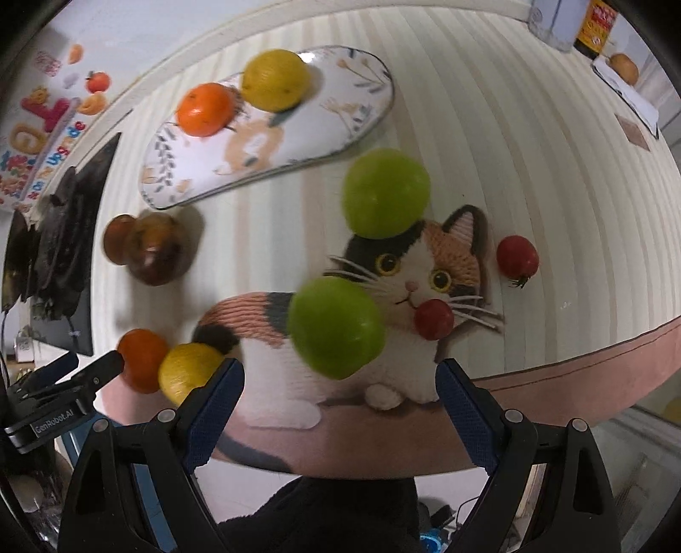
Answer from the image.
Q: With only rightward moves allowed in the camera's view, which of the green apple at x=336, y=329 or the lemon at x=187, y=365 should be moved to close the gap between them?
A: the lemon
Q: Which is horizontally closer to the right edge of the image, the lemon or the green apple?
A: the green apple
